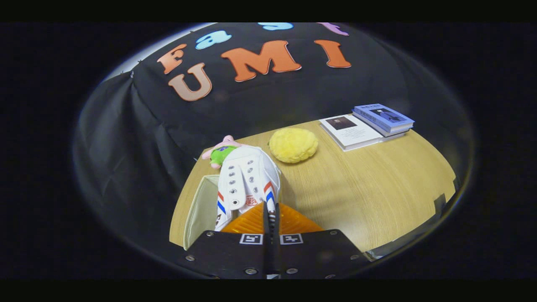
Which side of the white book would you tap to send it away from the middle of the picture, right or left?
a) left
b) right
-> a) left
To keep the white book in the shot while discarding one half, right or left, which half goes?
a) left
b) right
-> a) left
